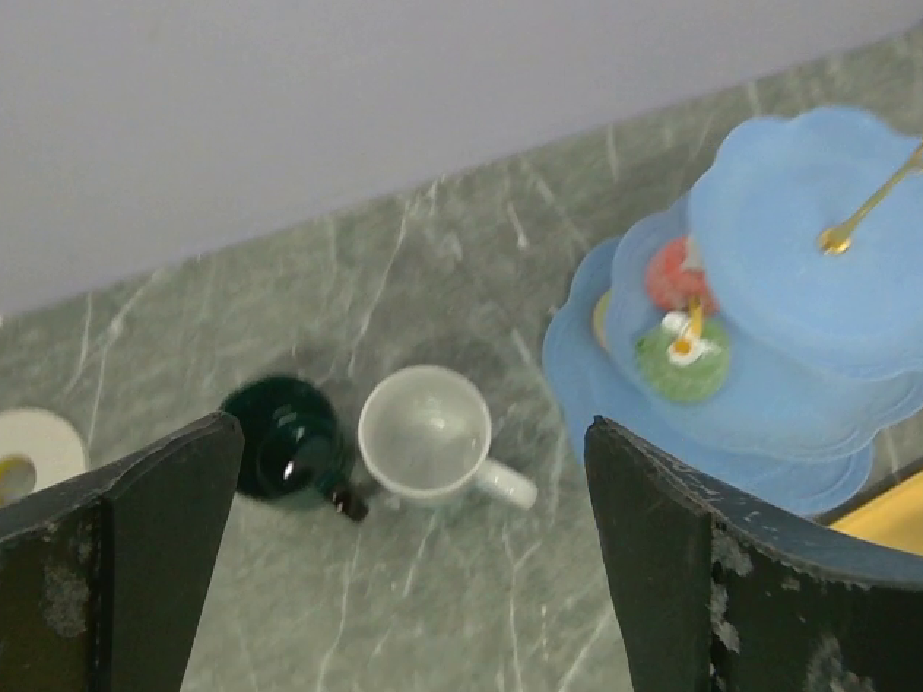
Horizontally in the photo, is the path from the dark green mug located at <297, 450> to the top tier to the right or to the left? right
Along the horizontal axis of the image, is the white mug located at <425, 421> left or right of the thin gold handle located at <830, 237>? left
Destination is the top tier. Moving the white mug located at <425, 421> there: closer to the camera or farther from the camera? closer
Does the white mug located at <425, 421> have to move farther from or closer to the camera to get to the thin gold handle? closer
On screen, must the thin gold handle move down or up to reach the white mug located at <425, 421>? down
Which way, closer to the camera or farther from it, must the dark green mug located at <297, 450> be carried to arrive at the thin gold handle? closer
